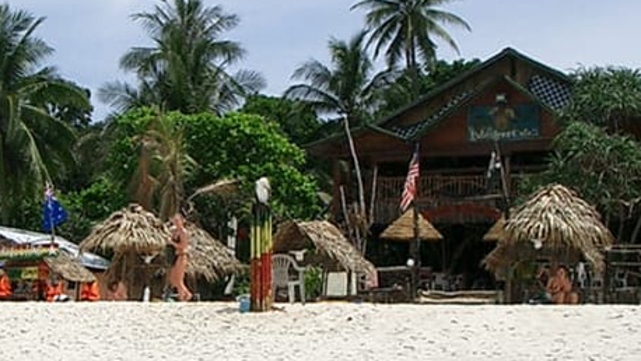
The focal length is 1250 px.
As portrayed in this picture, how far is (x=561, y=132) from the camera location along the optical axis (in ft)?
105

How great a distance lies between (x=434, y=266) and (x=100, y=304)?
18.0 metres

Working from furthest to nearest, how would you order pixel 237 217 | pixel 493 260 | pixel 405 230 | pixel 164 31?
pixel 164 31 → pixel 237 217 → pixel 405 230 → pixel 493 260

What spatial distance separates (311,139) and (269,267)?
2551cm

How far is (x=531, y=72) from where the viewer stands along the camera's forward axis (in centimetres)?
3654

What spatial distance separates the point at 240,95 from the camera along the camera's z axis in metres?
42.9

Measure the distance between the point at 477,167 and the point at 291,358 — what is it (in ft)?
67.1

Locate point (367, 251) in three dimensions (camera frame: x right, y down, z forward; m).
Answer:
(1.31, 2.01, 35.95)

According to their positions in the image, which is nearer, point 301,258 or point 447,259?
point 301,258

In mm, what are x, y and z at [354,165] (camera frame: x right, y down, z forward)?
(938, -404, 35781)

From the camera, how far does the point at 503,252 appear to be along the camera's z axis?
24027 millimetres

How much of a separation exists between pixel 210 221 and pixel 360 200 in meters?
4.34

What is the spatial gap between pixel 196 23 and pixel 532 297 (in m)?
21.7

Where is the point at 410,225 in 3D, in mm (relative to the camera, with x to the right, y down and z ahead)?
(2038, 1052, 29170)

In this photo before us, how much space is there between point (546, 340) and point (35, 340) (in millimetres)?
6673

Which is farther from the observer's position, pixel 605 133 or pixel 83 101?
pixel 83 101

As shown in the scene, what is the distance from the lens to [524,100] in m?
34.1

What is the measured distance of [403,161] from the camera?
3609 centimetres

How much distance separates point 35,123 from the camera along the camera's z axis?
1472 inches

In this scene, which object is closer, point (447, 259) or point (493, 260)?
point (493, 260)

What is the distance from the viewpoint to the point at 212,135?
34804mm

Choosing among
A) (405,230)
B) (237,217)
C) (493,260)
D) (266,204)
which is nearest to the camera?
(266,204)

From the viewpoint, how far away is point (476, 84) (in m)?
36.2
